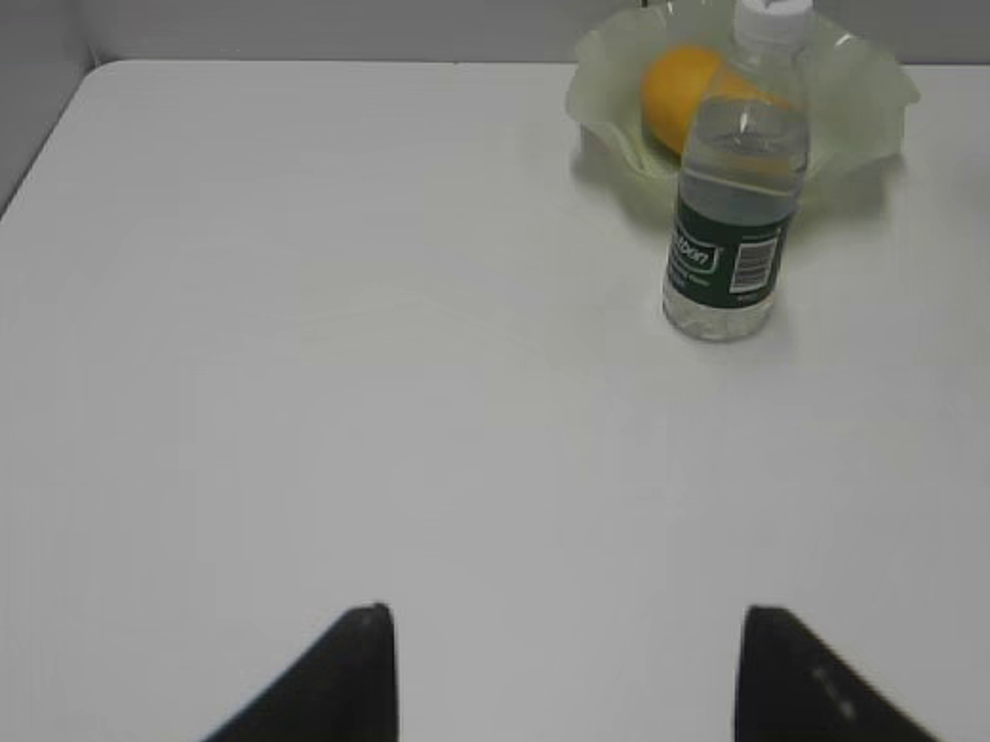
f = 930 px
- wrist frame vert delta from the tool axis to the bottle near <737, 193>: up: 2.0cm
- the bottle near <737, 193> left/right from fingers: right: 8.4cm
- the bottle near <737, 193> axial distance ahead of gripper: 34.2cm
